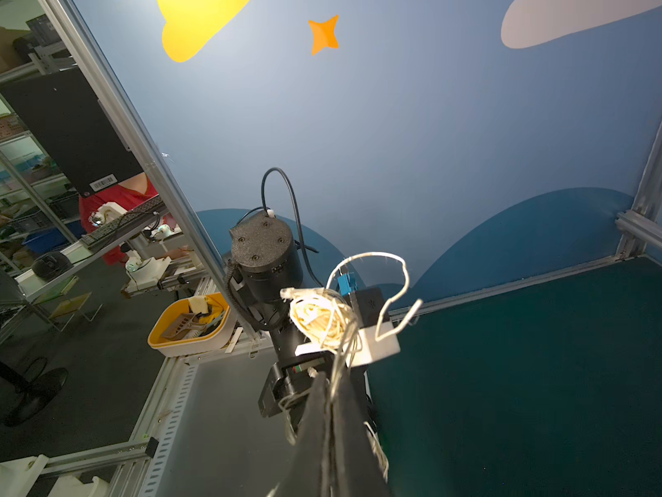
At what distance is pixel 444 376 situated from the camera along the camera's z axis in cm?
62.6

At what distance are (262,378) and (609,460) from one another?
0.672m

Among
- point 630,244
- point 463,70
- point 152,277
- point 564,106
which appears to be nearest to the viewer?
point 463,70

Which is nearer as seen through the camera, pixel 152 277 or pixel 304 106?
pixel 304 106

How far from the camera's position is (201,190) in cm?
58.2

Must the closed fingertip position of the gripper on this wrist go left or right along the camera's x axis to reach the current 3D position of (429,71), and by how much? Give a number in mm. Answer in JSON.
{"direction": "right", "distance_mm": 175}

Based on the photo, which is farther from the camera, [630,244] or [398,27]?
[630,244]

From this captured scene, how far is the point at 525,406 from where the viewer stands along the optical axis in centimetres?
54.8

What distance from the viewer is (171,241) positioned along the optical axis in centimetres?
76.2

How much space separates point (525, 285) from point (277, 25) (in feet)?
2.618

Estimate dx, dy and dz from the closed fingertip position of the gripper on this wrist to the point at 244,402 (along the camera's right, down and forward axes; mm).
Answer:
(-216, 303, 596)

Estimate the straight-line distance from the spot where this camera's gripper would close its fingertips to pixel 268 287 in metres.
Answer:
0.198

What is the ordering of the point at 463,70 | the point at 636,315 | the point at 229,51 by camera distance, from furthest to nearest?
the point at 636,315 → the point at 463,70 → the point at 229,51

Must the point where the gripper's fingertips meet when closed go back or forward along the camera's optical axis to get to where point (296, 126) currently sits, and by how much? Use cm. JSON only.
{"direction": "forward", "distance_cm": 42.9}

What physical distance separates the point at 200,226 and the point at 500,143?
0.674m

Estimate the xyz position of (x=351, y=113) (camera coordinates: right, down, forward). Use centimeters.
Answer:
(3.8, -24.2, 52.4)

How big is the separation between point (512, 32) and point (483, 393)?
63.1 cm

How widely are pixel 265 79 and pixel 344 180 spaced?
0.236 metres

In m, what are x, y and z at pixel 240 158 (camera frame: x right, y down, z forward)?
(-0.184, -0.171, 0.551)

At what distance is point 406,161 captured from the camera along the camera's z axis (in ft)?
1.924

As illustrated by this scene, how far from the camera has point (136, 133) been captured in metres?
0.488

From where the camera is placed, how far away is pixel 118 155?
662 millimetres

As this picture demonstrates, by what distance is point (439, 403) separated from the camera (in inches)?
23.20

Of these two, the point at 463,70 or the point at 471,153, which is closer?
the point at 463,70

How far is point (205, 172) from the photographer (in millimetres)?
561

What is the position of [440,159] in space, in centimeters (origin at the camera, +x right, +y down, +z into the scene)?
(23.2, -17.8, 59.1)

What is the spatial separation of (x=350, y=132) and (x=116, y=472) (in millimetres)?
870
